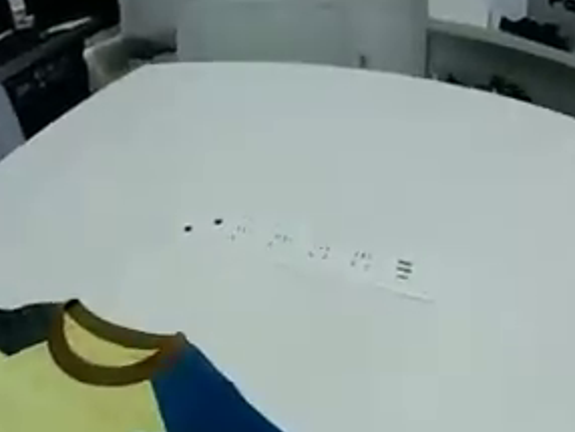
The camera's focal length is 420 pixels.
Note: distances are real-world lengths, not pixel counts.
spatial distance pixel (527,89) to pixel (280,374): 2.377 meters
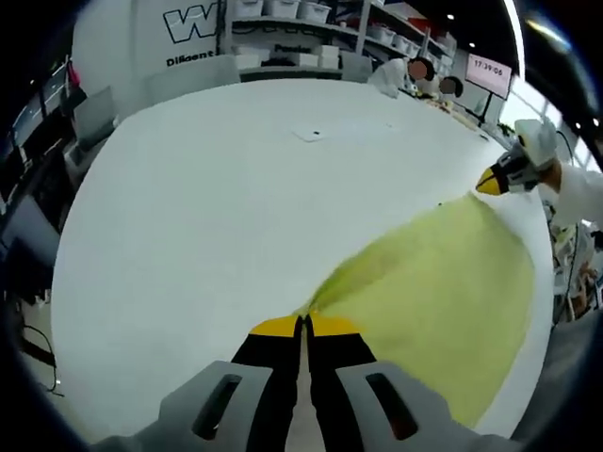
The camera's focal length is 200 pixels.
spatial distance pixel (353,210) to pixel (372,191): 0.054 meters
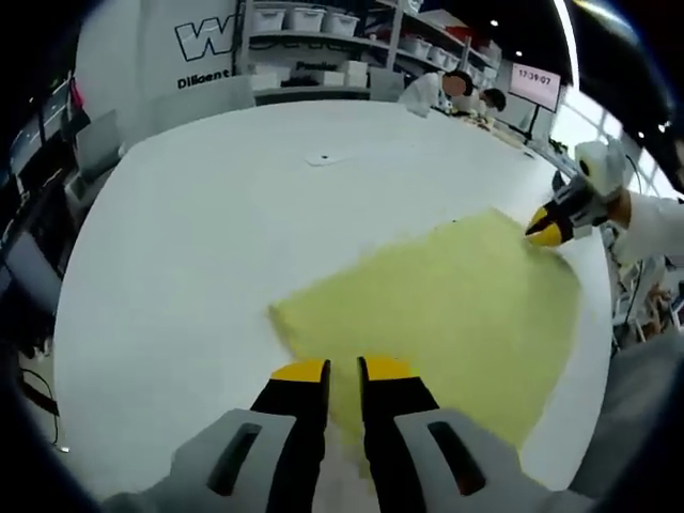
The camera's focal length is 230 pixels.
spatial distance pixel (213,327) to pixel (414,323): 0.158 meters
